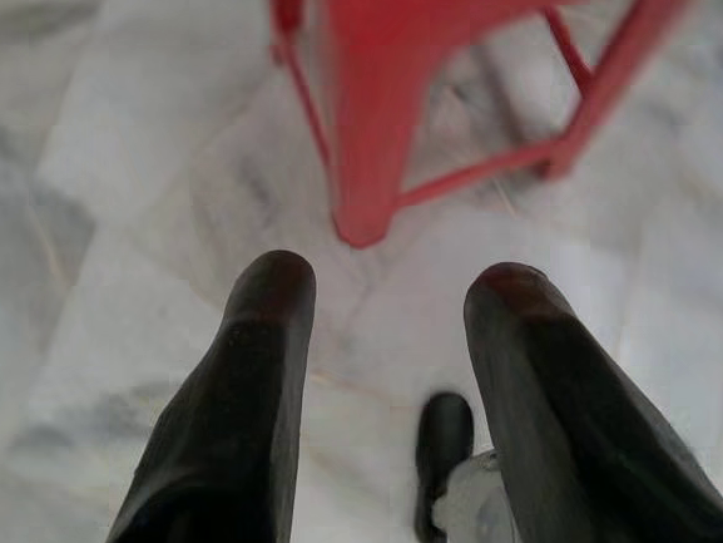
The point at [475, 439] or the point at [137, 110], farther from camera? Between the point at [475, 439] and the point at [137, 110], the greater distance from the camera belongs to the point at [137, 110].
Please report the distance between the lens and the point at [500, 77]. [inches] The image puts the point at [500, 77] at a depth of 27.3 inches.
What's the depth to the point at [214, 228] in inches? The z-distance from the camera to the point at [214, 228] is 27.0 inches.
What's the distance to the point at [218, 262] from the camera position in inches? Relative to the camera, the point at [218, 262] sits at a depth of 26.7 inches.
